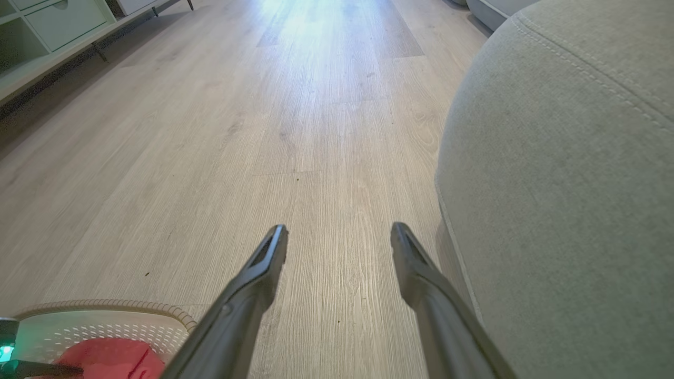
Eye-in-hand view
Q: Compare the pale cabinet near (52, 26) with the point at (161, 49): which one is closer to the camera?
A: pale cabinet near (52, 26)
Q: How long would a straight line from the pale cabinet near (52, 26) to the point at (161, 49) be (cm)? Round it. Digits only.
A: 51
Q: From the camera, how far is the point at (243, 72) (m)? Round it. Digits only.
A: 1.10
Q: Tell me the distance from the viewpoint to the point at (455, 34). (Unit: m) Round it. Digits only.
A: 1.11
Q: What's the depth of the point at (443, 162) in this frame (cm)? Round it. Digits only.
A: 36
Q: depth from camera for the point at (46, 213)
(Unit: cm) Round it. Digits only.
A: 65
